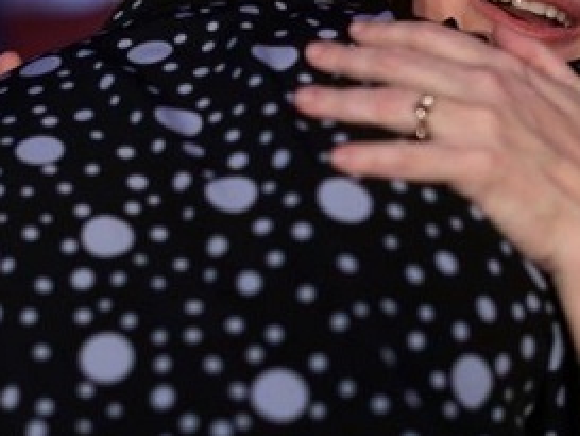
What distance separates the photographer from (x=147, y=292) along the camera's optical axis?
142 cm

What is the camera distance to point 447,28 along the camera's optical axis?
1.59m

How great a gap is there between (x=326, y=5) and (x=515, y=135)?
157 mm

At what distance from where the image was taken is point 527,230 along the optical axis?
151 cm

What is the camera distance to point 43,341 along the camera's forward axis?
1421 millimetres

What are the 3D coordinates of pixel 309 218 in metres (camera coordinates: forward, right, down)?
(1.44, 0.01, 0.00)

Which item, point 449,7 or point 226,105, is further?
point 449,7

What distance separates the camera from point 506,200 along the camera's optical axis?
1.50 m

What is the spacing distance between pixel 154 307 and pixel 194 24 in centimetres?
23

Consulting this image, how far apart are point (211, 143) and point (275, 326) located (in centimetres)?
14

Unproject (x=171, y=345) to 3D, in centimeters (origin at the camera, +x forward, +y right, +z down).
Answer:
(141, -7, 8)

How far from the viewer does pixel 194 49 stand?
60.4 inches

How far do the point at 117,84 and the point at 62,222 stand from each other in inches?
4.5

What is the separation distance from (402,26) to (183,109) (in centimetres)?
17

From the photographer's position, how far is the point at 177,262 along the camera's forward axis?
1.43 m

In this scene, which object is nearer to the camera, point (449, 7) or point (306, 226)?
point (306, 226)

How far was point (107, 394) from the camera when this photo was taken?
4.60 feet

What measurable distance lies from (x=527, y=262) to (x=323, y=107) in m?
0.17

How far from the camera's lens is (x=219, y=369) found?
1397 mm

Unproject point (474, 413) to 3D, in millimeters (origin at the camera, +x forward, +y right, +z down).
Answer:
(1415, 113, 119)
